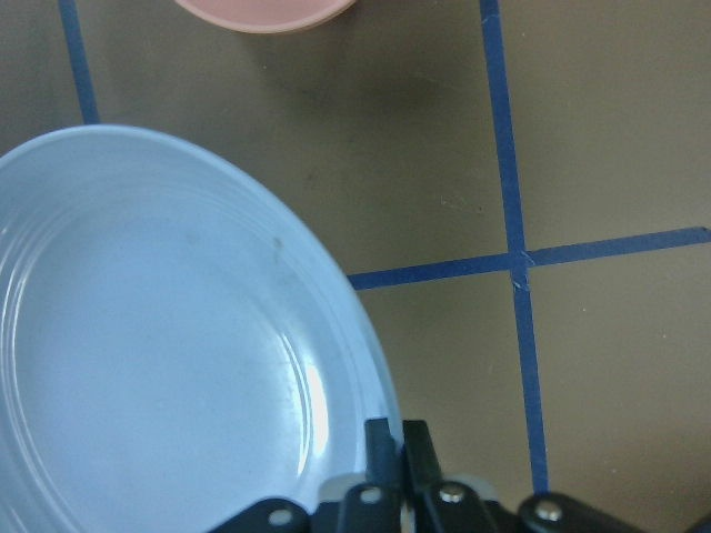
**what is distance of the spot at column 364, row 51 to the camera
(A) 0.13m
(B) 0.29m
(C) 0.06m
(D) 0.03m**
(B) 0.29m

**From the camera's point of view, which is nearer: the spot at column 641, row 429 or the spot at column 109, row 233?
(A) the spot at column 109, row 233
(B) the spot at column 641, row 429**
(A) the spot at column 109, row 233

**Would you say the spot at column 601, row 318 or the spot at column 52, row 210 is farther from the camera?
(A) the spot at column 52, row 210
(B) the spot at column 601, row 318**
(B) the spot at column 601, row 318

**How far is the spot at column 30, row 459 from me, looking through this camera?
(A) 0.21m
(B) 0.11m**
(A) 0.21m

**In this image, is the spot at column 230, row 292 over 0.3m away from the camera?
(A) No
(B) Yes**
(A) No

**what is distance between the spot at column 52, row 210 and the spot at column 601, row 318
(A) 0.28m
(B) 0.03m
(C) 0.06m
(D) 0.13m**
(A) 0.28m

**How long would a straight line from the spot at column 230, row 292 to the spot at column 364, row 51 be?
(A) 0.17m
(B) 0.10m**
(A) 0.17m

